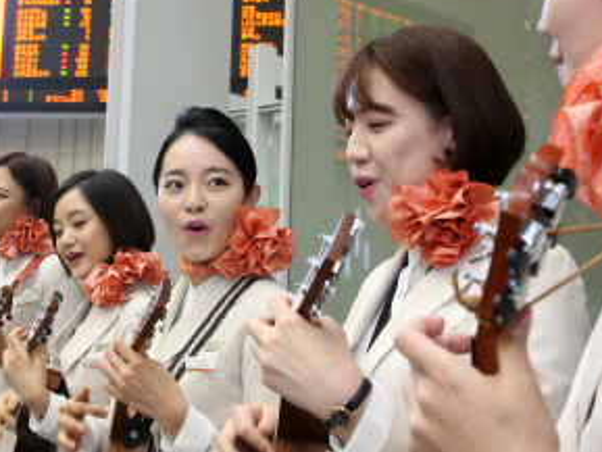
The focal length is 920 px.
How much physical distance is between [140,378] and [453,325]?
2.20 ft

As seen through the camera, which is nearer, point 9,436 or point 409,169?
point 409,169

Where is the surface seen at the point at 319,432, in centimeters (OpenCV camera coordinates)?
(3, 35, 157)

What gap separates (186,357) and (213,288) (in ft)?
0.70

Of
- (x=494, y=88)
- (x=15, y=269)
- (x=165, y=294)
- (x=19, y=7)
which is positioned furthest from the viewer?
(x=19, y=7)

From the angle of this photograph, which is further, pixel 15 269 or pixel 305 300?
pixel 15 269

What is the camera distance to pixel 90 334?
8.94ft

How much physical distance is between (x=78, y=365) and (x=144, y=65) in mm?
1388

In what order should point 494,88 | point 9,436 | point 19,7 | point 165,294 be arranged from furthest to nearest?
1. point 19,7
2. point 9,436
3. point 165,294
4. point 494,88

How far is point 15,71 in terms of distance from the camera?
744 cm

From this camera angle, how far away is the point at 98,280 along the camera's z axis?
2777 mm

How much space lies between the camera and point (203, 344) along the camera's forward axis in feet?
6.98

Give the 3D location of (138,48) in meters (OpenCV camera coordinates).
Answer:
(-0.64, -0.70, 3.57)

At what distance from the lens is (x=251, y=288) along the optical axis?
2207 mm

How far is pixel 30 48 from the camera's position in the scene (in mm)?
7481

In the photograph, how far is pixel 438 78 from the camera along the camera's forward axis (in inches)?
64.3

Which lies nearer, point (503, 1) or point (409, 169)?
point (409, 169)

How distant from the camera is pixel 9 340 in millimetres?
2458

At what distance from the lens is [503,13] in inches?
110

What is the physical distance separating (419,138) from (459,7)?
4.52 feet

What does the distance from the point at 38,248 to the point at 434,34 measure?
234 centimetres

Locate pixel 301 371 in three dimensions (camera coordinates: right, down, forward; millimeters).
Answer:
(-1, 209, 1333)

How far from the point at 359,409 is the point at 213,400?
78cm
